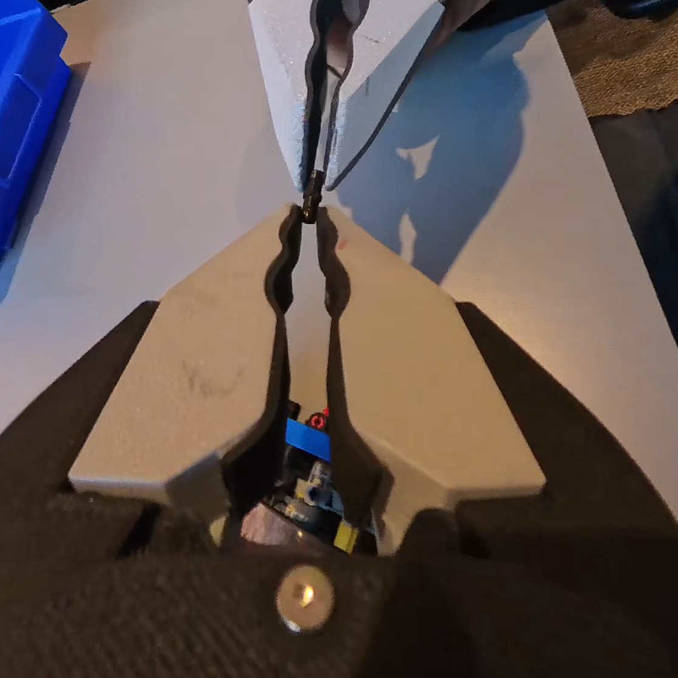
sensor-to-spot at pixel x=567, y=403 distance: 8.0 centimeters.
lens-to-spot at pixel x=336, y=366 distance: 8.4 centimeters.
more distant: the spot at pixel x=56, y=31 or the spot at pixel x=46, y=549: The spot at pixel x=56, y=31.
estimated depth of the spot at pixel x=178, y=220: 28.5 centimeters.
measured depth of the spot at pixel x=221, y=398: 7.8 centimeters.
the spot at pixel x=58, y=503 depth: 6.5 centimeters.
